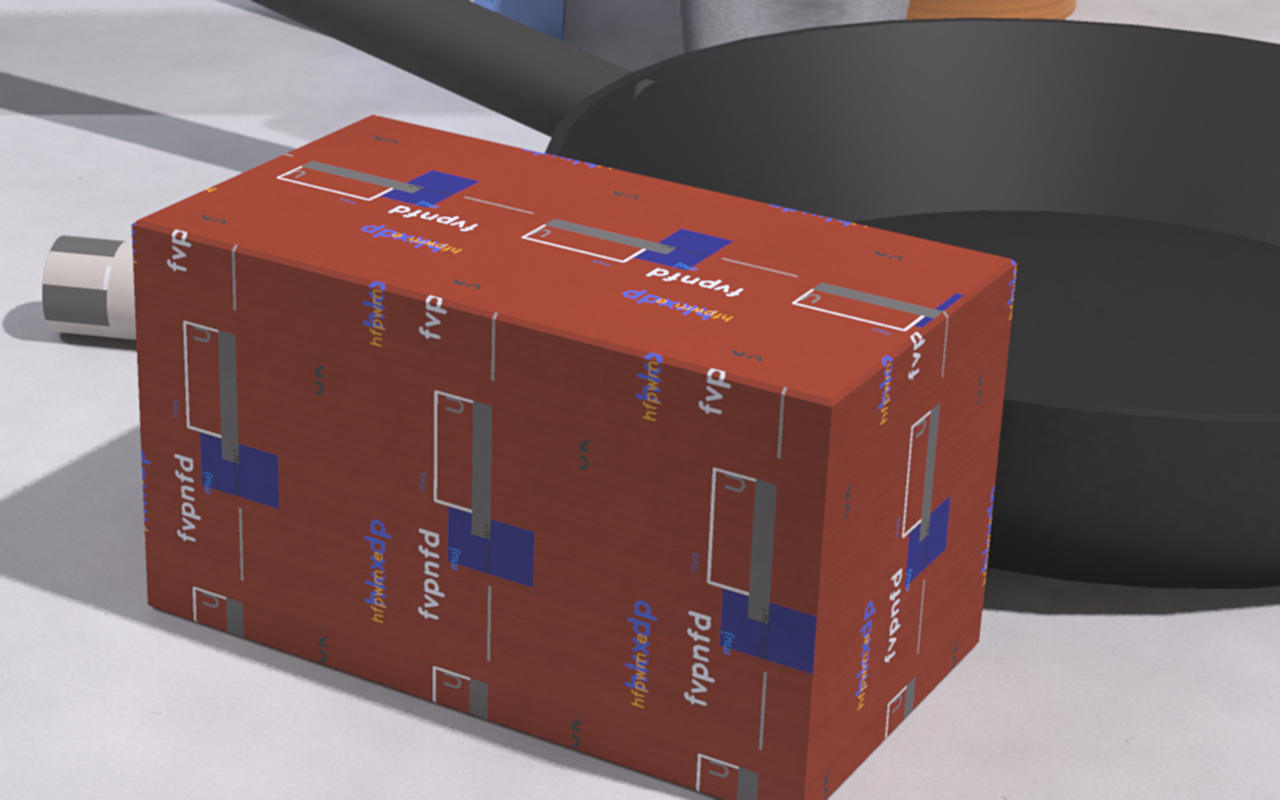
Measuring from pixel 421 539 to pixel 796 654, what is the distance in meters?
0.07

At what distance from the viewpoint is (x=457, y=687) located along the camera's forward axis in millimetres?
451

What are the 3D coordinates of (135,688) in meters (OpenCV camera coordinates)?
(-0.084, 0.048, 0.457)

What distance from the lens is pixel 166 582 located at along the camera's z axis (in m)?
0.48

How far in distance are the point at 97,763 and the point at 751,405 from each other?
0.401 feet

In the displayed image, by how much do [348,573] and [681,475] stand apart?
0.233 feet

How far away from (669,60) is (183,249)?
0.700 feet

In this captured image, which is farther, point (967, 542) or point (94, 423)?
point (94, 423)

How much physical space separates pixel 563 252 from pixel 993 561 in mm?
112

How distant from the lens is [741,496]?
40.9cm

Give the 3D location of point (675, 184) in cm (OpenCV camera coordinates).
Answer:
(0.6, -3.8, 47.7)

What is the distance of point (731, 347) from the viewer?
0.41 m

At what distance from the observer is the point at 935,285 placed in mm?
438

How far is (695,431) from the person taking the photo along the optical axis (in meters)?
0.41

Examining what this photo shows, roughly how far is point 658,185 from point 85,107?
300 millimetres

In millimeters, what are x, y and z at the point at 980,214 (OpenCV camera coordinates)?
(83, -45, 669)

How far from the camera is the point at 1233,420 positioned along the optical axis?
0.46 metres

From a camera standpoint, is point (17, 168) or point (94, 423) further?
point (17, 168)

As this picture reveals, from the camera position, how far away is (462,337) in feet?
1.39

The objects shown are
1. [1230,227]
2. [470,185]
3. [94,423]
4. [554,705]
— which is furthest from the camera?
[1230,227]

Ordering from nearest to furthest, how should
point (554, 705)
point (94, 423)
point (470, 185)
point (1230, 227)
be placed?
point (554, 705) < point (470, 185) < point (94, 423) < point (1230, 227)

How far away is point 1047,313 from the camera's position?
0.61 m
